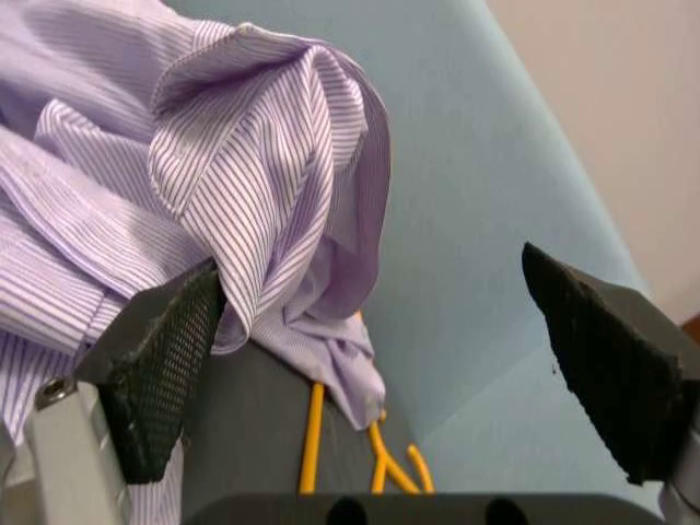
> Depth estimate for point x=521, y=287, please. (in cm) A rough figure will do. Tell me briefly.
About 49 centimeters.
